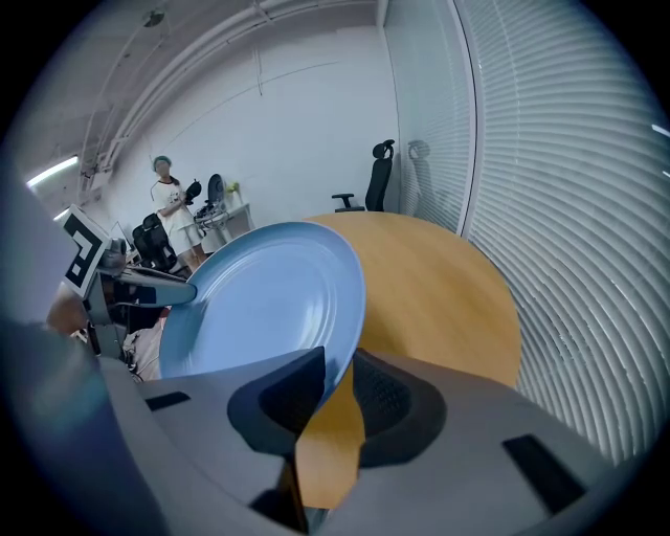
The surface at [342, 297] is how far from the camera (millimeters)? 138 mm
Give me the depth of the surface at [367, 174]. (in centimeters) 166.1 cm
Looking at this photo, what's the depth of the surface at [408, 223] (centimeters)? 65.9 cm
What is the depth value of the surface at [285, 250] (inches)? 7.1 in
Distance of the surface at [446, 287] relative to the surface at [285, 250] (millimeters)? 366 mm
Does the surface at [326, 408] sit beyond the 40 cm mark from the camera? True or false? false
